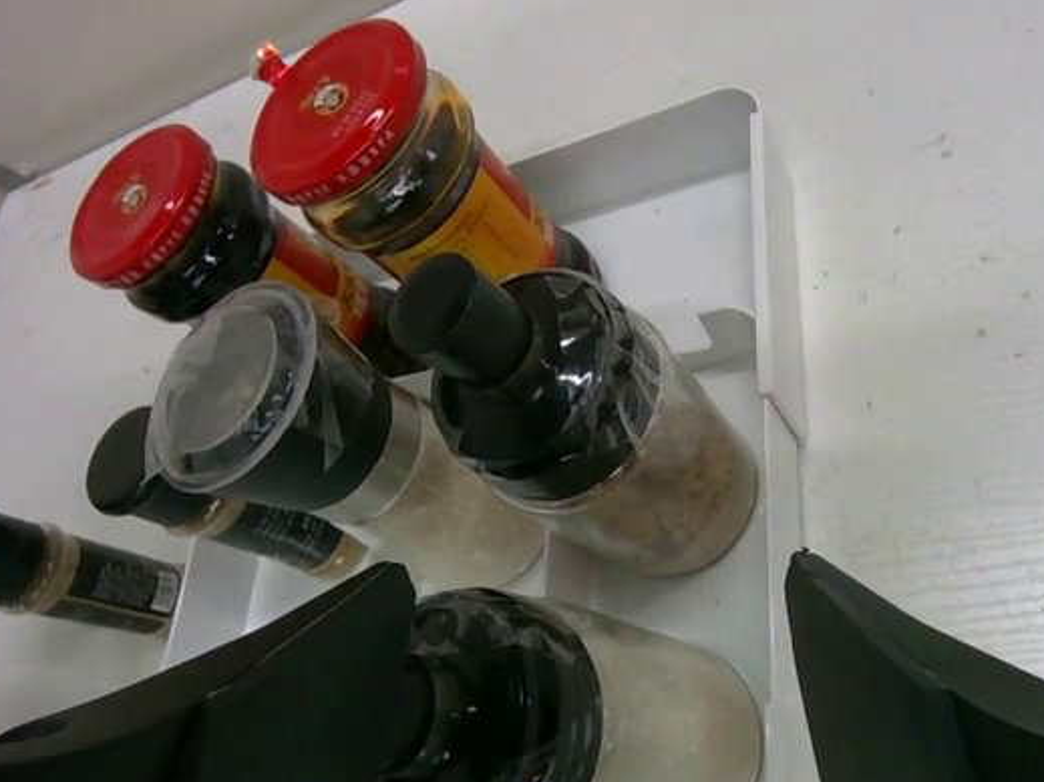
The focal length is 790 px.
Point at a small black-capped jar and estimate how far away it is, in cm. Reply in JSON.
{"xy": [294, 537], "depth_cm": 31.8}
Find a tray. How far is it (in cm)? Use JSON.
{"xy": [674, 196], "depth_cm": 34.5}
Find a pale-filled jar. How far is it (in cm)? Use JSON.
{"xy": [272, 415], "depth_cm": 20.2}
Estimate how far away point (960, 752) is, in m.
0.07
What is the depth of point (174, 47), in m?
0.59
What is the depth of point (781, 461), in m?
0.26
